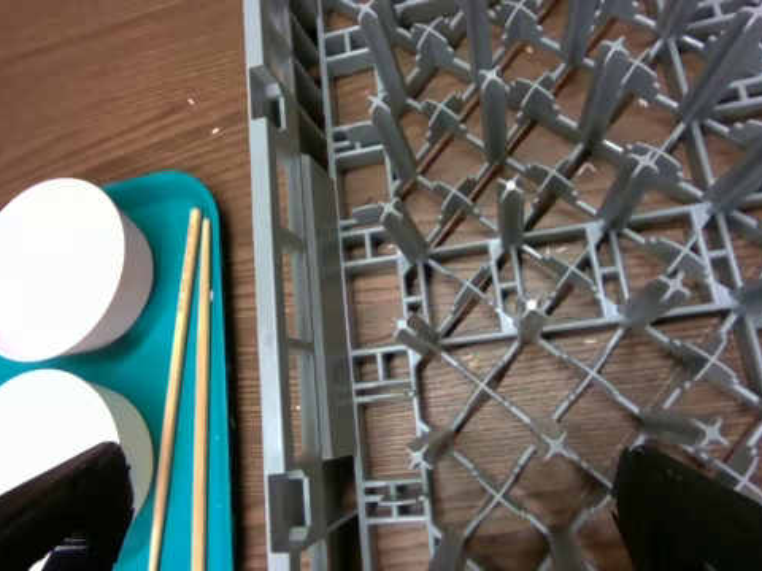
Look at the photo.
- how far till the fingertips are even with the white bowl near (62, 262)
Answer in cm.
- Still 25.8 centimeters.
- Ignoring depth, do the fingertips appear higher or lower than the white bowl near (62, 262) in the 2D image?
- In the 2D image, the fingertips appear lower than the white bowl near (62, 262).
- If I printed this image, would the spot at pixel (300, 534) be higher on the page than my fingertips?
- No.
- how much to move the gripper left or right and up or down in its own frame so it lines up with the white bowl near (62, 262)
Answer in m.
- You'd move 0.219 meters to the left and 0.064 meters down.
